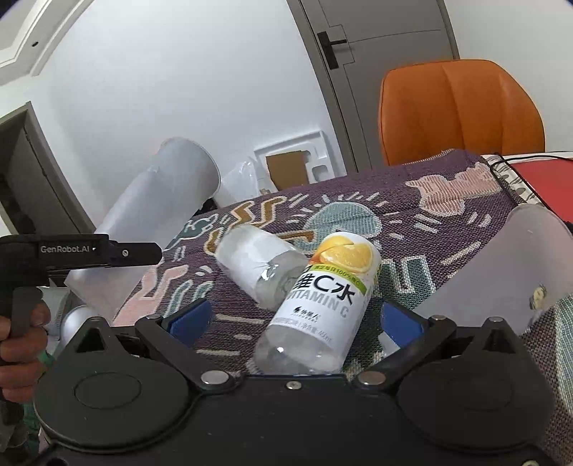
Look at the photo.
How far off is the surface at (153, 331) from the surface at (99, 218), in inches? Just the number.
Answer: 115.8
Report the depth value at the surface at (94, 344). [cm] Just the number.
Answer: 6.8
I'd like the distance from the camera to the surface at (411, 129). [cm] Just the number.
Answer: 54.3
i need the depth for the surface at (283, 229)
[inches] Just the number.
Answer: 14.8
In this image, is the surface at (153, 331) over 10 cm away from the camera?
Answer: No
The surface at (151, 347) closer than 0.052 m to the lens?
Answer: No
